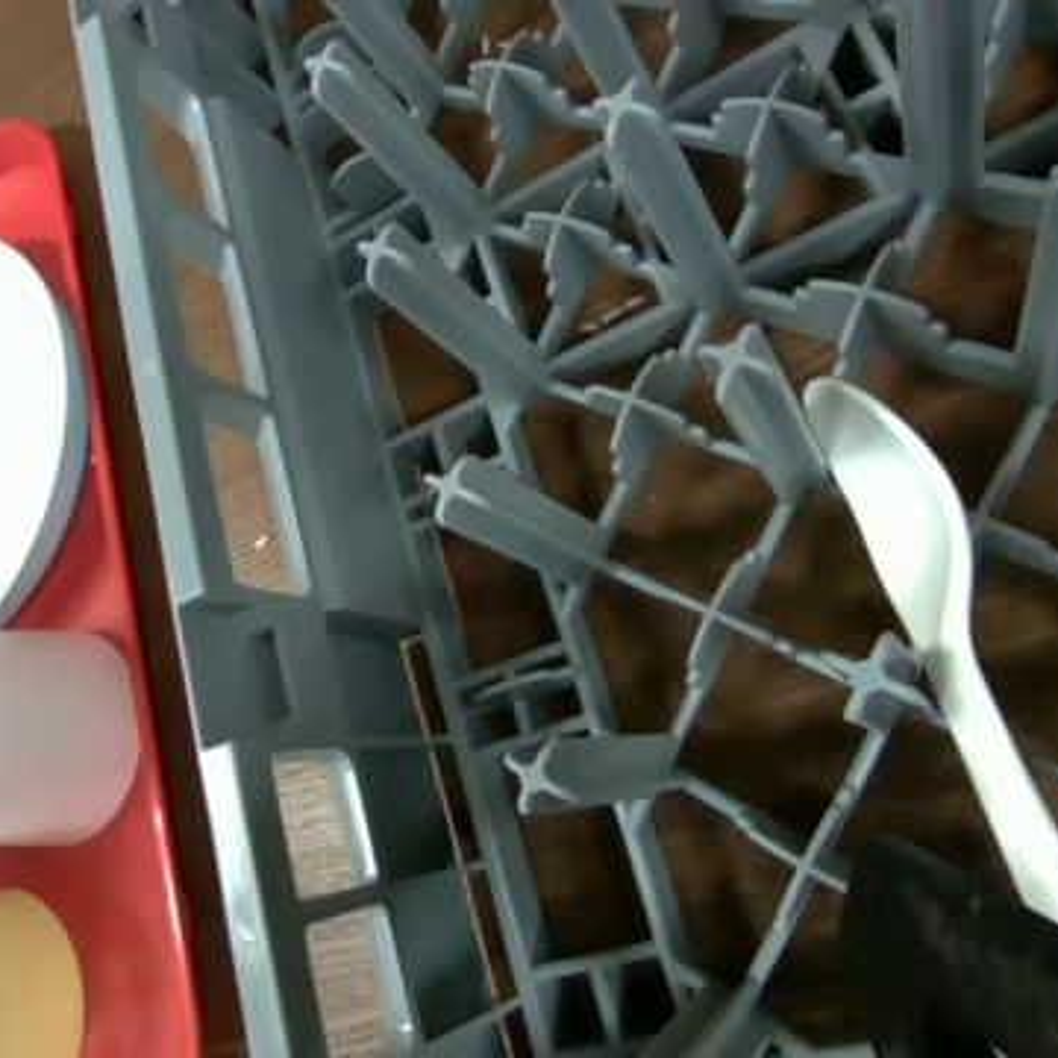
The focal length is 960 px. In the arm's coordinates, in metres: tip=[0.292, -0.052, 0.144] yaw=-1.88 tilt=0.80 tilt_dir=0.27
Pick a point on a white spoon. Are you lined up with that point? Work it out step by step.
White spoon: pixel (889, 474)
Spot straight below the gripper: (695, 802)
Error right in the picture ≈ 0.046 m
Error up in the picture ≈ 0.063 m
Picture right, in the arm's axes = (cos(yaw), sin(yaw)) = (cos(-1.88), sin(-1.88)) = (-0.304, -0.953)
Picture up, in the arm's axes = (-sin(yaw), cos(yaw)) = (0.953, -0.304)
Move = error right · picture right + error up · picture up = 0.046 · (-0.304, -0.953) + 0.063 · (0.953, -0.304) = (0.046, -0.063) m
Goal = tip + move = (0.292, -0.052) + (0.046, -0.063) = (0.338, -0.115) m
Distance to move = √(0.046² + (-0.063)²) = 0.078 m
Lined up (within 0.02 m)? 0.078 ≥ 0.02, so no
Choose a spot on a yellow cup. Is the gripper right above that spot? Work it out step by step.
Yellow cup: pixel (1, 1003)
Spot straight below the gripper: (695, 802)
Error right in the picture ≈ -0.209 m
Error up in the picture ≈ -0.068 m
Picture right, in the arm's axes = (cos(yaw), sin(yaw)) = (cos(-1.88), sin(-1.88)) = (-0.304, -0.953)
Picture up, in the arm's axes = (-sin(yaw), cos(yaw)) = (0.953, -0.304)
Move = error right · picture right + error up · picture up = -0.209 · (-0.304, -0.953) + (-0.068) · (0.953, -0.304) = (-0.001, 0.220) m
Goal = tip + move = (0.292, -0.052) + (-0.001, 0.220) = (0.291, 0.168) m
Distance to move = √((-0.001)² + 0.220²) = 0.220 m
Lined up (within 0.02 m)? 0.220 ≥ 0.02, so no
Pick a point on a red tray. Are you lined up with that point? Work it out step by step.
Red tray: pixel (107, 883)
Spot straight below the gripper: (695, 802)
Error right in the picture ≈ -0.197 m
Error up in the picture ≈ -0.035 m
Picture right, in the arm's axes = (cos(yaw), sin(yaw)) = (cos(-1.88), sin(-1.88)) = (-0.304, -0.953)
Picture up, in the arm's axes = (-sin(yaw), cos(yaw)) = (0.953, -0.304)
Move = error right · picture right + error up · picture up = -0.197 · (-0.304, -0.953) + (-0.035) · (0.953, -0.304) = (0.027, 0.198) m
Goal = tip + move = (0.292, -0.052) + (0.027, 0.198) = (0.319, 0.146) m
Distance to move = √(0.027² + 0.198²) = 0.200 m
Lined up (within 0.02 m)? 0.200 ≥ 0.02, so no
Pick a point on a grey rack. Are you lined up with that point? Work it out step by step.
Grey rack: pixel (327, 239)
Spot straight below the gripper: (695, 802)
Error right in the picture ≈ -0.103 m
Error up in the picture ≈ 0.167 m
Picture right, in the arm's axes = (cos(yaw), sin(yaw)) = (cos(-1.88), sin(-1.88)) = (-0.304, -0.953)
Picture up, in the arm's axes = (-sin(yaw), cos(yaw)) = (0.953, -0.304)
Move = error right · picture right + error up · picture up = -0.103 · (-0.304, -0.953) + 0.167 · (0.953, -0.304) = (0.190, 0.047) m
Goal = tip + move = (0.292, -0.052) + (0.190, 0.047) = (0.482, -0.005) m
Distance to move = √(0.190² + 0.047²) = 0.196 m
Lined up (within 0.02 m)? 0.196 ≥ 0.02, so no
